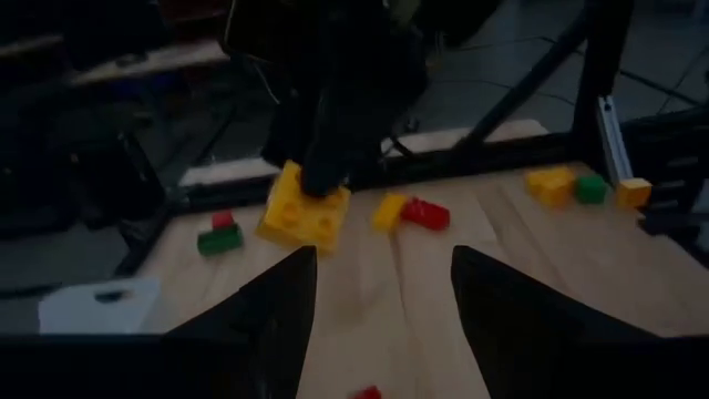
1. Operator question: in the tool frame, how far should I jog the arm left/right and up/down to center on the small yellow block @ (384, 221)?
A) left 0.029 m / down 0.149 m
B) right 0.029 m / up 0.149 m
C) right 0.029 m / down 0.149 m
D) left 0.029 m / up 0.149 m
C) right 0.029 m / down 0.149 m
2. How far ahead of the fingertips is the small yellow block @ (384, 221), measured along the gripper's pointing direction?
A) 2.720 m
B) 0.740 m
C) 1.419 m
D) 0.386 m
D) 0.386 m
